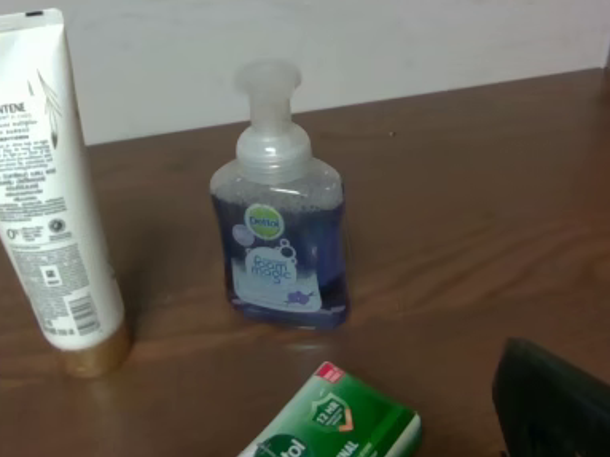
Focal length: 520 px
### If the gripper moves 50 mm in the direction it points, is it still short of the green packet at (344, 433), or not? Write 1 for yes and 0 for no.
1

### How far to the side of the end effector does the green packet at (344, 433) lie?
Right by 4.5 cm

